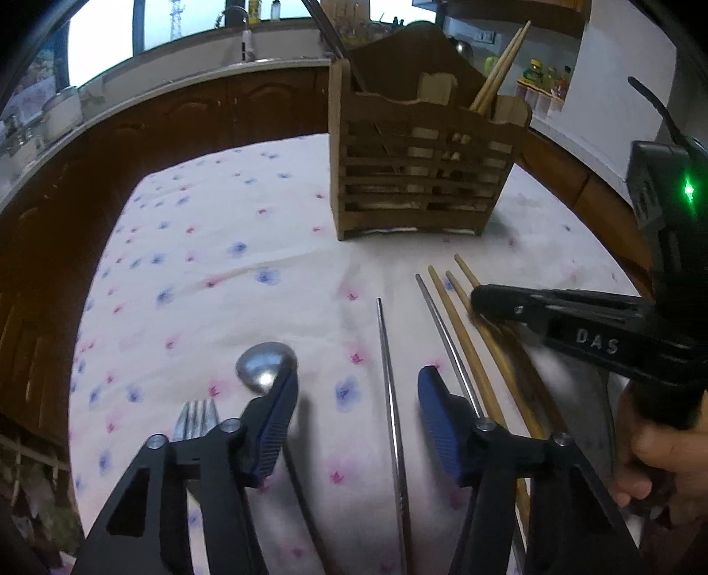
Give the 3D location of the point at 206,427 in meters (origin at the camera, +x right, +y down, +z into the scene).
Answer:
(-0.086, 0.071, 0.128)

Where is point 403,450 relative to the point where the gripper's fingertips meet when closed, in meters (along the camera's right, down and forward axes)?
(0.026, 0.047, 0.005)

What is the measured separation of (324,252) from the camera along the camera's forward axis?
223mm

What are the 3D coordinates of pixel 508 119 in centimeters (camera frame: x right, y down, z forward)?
(13.2, -16.1, 17.2)

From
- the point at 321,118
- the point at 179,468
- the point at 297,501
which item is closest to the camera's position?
the point at 179,468

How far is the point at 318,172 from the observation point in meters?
0.307

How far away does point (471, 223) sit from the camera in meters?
0.249

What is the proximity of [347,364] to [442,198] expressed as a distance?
0.527 ft

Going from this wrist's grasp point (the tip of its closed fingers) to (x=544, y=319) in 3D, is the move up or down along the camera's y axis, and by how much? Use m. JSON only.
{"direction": "up", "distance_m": 0.026}

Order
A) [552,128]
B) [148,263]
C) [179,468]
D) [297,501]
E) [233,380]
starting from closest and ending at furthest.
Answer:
[179,468]
[297,501]
[233,380]
[148,263]
[552,128]

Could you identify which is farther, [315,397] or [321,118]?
[321,118]

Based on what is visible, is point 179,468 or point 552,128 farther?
point 552,128

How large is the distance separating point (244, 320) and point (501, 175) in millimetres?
245

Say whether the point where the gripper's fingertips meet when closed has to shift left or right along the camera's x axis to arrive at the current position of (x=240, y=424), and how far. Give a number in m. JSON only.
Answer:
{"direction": "left", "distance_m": 0.038}

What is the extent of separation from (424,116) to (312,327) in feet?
0.543

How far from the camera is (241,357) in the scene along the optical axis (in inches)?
6.31

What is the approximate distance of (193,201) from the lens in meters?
0.260

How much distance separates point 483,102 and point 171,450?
0.313m

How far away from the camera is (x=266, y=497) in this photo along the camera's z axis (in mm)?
113

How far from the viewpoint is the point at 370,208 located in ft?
0.713

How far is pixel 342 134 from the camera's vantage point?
0.525 ft

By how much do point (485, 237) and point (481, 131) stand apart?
12.0cm

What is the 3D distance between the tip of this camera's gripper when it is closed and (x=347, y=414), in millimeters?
33

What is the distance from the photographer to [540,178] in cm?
51.3

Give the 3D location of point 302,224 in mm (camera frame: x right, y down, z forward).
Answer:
(-51, -73, 243)

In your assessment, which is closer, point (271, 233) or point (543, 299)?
point (543, 299)

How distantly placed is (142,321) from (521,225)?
0.405 metres
